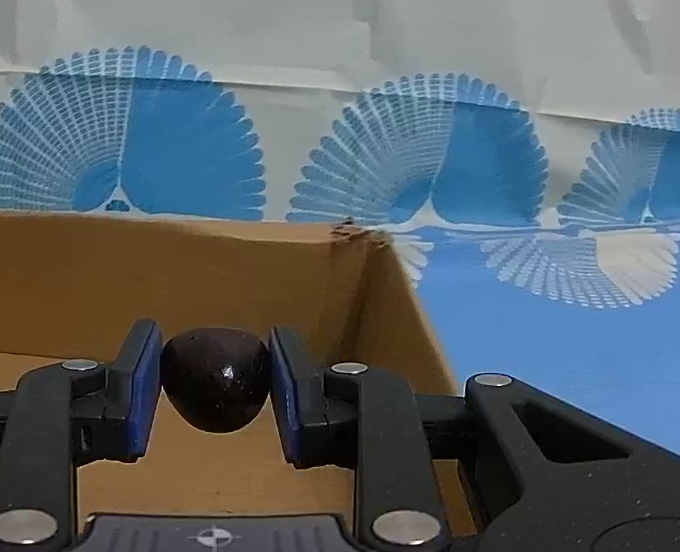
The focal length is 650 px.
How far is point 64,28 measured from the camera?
0.495 metres

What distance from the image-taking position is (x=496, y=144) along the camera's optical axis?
634mm

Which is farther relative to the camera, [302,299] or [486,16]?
[486,16]

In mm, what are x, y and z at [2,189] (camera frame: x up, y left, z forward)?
(73, 304, 525)

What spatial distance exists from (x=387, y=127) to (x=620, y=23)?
0.305 metres

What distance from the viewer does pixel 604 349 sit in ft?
1.654

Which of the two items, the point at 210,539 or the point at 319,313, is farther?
the point at 319,313

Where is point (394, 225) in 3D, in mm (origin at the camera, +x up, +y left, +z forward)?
(49, -54, 640)

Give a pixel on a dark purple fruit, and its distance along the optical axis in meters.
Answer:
(216, 379), 0.124 meters

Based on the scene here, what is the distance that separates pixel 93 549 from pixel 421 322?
0.821 ft

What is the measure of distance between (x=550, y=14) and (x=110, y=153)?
1.521 ft

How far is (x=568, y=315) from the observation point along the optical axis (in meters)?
0.539

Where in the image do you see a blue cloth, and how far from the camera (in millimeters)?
(658, 385), 468 millimeters

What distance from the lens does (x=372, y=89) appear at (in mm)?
589

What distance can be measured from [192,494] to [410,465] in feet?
0.888

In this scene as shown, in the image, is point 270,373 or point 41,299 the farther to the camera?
point 41,299

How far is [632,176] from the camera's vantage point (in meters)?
0.699

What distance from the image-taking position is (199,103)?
21.69 inches

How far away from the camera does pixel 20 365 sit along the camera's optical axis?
0.373 m
